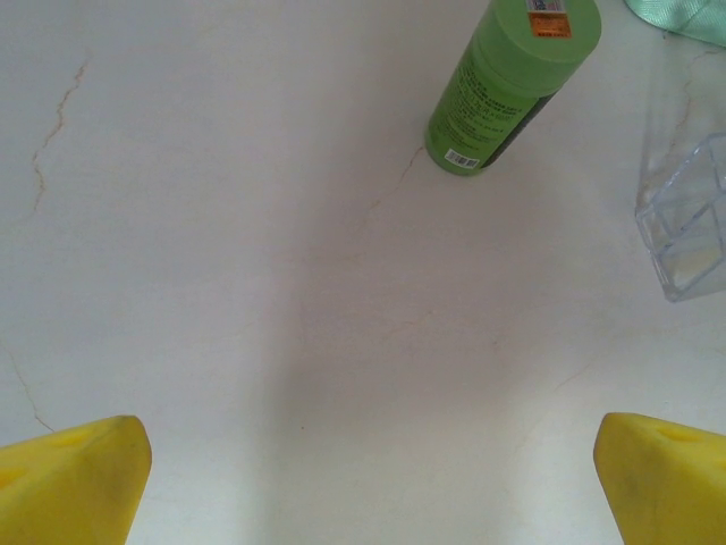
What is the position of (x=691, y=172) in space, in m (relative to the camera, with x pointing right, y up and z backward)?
(0.231, 0.070, -0.311)

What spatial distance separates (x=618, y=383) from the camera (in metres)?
0.265

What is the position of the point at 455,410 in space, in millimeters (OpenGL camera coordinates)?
(51, -77, -246)

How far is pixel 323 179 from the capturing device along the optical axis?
0.268m

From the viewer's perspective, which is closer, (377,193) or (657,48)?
(377,193)

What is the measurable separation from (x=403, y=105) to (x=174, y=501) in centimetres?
26.0

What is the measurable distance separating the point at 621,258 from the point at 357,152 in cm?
18.2

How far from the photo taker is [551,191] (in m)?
0.290

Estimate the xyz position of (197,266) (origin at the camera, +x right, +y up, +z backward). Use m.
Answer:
(-0.091, 0.003, -0.245)

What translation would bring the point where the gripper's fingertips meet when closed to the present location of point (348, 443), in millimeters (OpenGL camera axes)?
(-9, -55, -140)

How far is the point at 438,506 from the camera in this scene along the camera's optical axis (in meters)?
0.233

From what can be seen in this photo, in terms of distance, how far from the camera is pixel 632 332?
0.899 feet

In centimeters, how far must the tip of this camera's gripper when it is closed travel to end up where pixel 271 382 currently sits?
15.2

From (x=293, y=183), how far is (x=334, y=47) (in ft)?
0.334

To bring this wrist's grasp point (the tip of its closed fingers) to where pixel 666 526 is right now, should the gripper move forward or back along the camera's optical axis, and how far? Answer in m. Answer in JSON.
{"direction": "back", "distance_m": 0.020}

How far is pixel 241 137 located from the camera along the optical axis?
0.267 m

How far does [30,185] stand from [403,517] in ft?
0.879

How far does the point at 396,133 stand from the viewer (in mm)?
283

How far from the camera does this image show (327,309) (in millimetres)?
249

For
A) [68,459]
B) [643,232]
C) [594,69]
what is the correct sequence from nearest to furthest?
[68,459] → [643,232] → [594,69]

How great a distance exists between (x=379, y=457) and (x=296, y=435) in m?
0.045

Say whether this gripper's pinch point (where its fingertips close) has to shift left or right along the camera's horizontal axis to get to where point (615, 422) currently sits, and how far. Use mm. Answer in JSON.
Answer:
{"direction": "right", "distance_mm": 48}

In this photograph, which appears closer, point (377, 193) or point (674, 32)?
point (377, 193)

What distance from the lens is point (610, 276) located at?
0.922 feet

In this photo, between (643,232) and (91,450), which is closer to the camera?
(91,450)

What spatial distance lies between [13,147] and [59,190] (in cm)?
3.7

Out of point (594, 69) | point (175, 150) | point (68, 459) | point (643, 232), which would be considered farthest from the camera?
point (594, 69)
